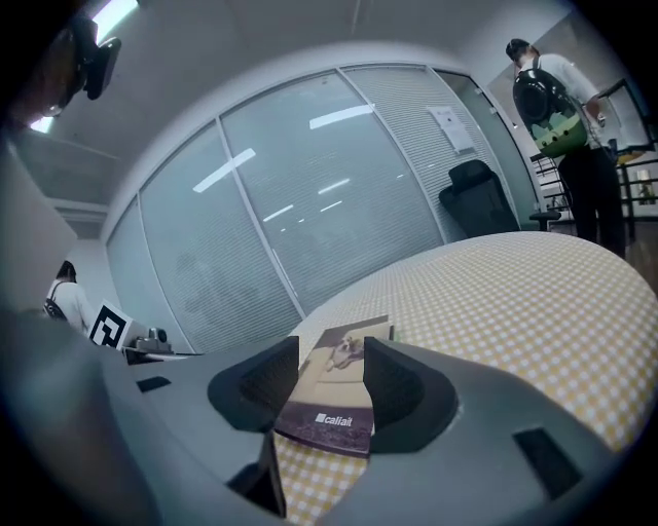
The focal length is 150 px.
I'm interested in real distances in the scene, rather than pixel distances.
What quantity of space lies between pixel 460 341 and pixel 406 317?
15.0cm

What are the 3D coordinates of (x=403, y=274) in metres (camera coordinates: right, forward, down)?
(0.302, 0.610, 0.050)

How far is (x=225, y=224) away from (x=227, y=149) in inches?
22.23

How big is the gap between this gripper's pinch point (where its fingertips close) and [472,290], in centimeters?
38.9

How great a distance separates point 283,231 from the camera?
0.915 meters

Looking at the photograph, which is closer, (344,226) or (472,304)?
(472,304)

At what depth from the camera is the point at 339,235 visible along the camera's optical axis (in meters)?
0.926

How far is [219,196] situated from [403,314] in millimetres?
1220

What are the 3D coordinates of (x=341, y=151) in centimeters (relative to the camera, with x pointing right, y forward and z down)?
(7.2, 88.0, -72.0)

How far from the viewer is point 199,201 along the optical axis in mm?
876

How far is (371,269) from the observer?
3.100ft

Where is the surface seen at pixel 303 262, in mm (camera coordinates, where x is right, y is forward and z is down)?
(-163, 933, -2)

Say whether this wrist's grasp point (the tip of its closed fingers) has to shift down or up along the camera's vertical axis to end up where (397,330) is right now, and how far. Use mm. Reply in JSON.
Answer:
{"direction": "down", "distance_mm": 101}

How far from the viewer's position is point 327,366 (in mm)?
237

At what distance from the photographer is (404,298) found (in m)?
0.438

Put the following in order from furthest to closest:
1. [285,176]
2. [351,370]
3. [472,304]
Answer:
[285,176] → [472,304] → [351,370]

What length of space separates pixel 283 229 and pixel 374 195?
0.605 metres

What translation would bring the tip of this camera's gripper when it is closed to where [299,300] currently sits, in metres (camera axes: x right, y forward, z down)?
(-0.188, 0.844, 0.184)

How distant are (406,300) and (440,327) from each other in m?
0.164

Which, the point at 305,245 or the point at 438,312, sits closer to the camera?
the point at 438,312

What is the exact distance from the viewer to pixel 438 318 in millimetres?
282

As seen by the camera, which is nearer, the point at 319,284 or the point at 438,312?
the point at 438,312

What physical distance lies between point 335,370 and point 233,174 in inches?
47.41

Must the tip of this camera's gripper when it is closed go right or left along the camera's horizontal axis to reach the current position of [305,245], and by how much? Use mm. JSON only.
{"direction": "left", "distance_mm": 143}

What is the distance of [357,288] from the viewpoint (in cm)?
74.5

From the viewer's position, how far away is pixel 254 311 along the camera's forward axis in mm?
948

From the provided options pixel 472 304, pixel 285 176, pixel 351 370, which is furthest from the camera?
pixel 285 176
